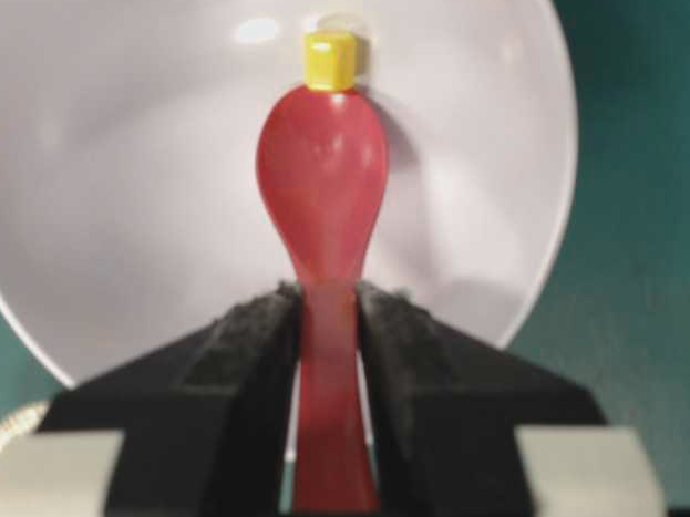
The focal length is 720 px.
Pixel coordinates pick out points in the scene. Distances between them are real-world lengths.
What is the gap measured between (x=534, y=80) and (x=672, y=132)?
3.00 inches

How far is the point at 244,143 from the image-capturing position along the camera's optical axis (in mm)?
222

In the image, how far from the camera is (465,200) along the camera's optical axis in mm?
196

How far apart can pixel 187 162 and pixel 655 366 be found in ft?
0.538

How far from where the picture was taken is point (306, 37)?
195mm

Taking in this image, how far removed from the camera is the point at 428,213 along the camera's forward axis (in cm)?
20.6

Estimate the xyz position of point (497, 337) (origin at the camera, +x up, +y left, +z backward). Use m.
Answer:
(-0.019, -0.037, -0.173)

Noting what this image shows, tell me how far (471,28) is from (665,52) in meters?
0.075

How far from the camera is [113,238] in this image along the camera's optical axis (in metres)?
0.215

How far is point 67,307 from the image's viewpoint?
19.8 centimetres

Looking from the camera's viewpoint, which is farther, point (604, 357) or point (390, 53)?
point (604, 357)

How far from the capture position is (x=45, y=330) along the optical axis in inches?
7.51

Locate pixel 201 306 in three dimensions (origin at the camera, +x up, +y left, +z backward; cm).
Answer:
(-1.5, 4.5, -22.3)

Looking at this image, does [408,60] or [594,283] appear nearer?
[408,60]

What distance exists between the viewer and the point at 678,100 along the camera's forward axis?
22.0cm

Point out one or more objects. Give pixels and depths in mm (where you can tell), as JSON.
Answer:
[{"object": "spoon", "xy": [322, 181]}, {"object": "bowl", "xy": [124, 159], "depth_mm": 217}]

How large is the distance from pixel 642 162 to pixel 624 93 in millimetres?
22
